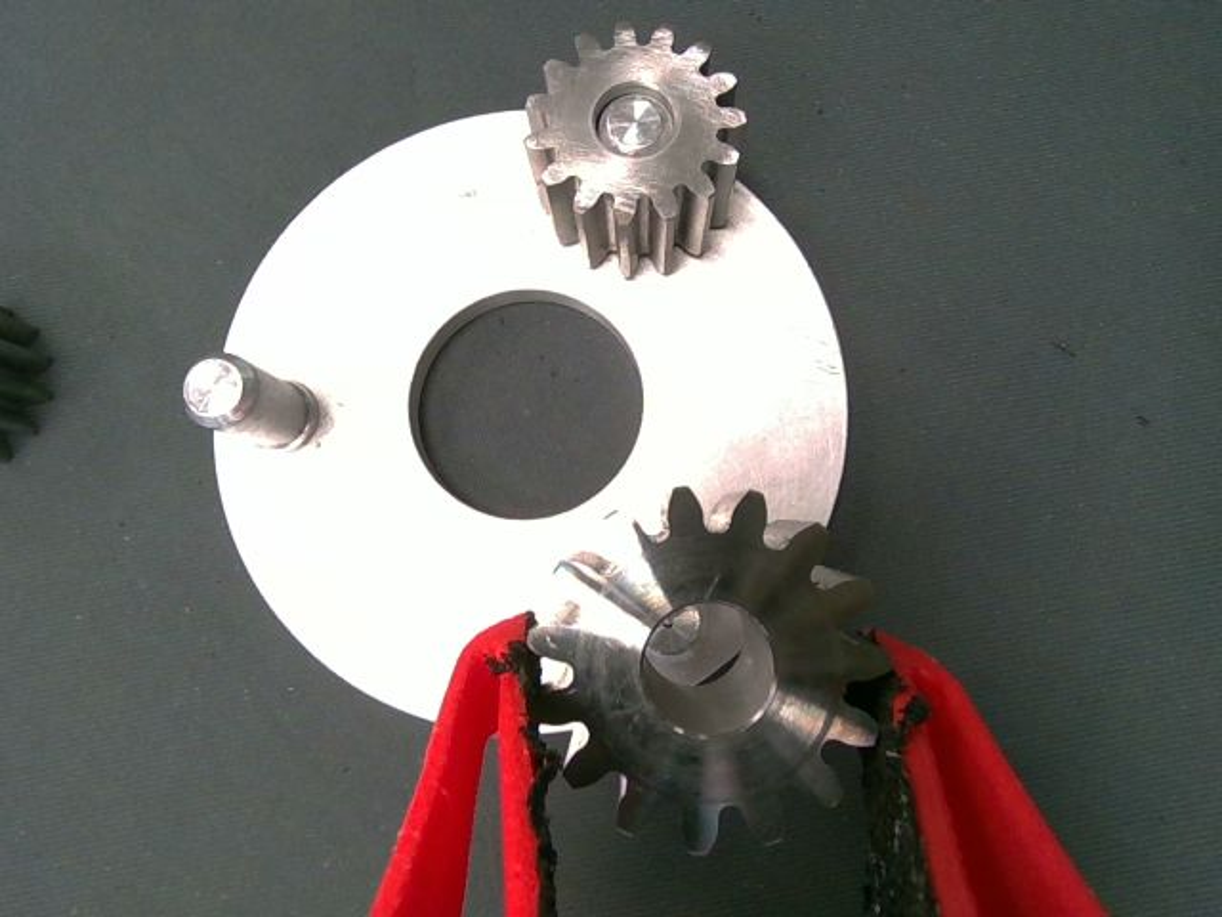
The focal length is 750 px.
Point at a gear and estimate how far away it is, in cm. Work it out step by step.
Position in the image: (634, 161)
Opposite edges: (610, 253), (649, 41)
Size in the image = sqrt((649 - 610)**2 + (253 - 41)**2) = 216 px
Physical size ~ 4.0 cm
Distance from the camera = focal length * physical size / size in the image = 750 * 4.0 / 216 = 13.9 cm
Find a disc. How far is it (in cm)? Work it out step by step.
Position in the image: (375, 564)
Opposite edges: (229, 523), (791, 241)
Size in the image = sqrt((791 - 229)**2 + (523 - 241)**2) = 629 px
Physical size ~ 13.3 cm
Distance from the camera = focal length * physical size / size in the image = 750 * 13.3 / 629 = 15.9 cm
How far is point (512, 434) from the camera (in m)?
0.163
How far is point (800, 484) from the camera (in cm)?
15.4
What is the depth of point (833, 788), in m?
0.082
